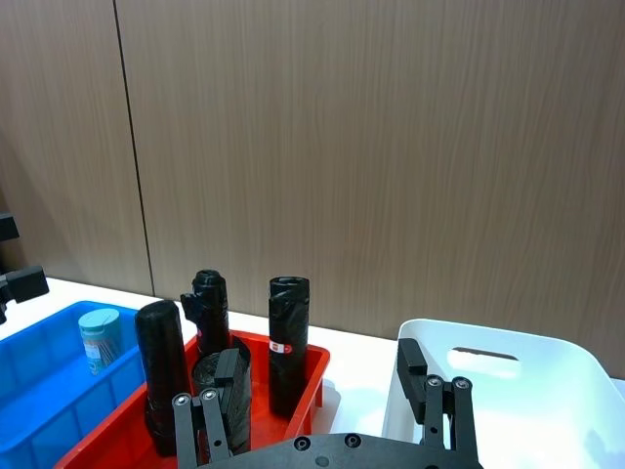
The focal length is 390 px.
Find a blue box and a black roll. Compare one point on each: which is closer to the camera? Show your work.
Blue box: at (42, 429), depth ≈ 35.3 cm
Black roll: at (289, 292), depth ≈ 41.9 cm
Comparison: 35.3 < 41.9
Closer: blue box
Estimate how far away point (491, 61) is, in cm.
45.7
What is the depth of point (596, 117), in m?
0.441
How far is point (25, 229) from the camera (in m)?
0.797
